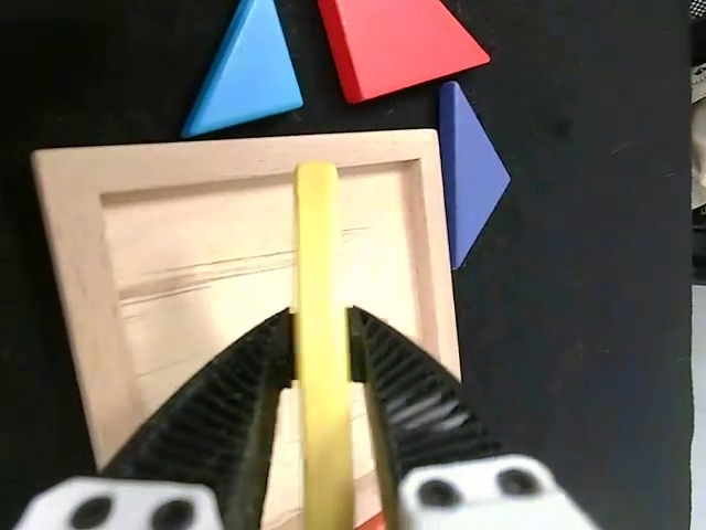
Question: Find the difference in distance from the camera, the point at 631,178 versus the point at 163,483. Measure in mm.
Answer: 240 mm more distance.

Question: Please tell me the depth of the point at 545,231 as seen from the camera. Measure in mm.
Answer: Roughly 253 mm from the viewpoint.

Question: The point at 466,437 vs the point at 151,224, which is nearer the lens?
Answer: The point at 466,437, I think.

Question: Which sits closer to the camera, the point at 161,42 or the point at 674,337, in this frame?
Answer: Going with the point at 161,42.

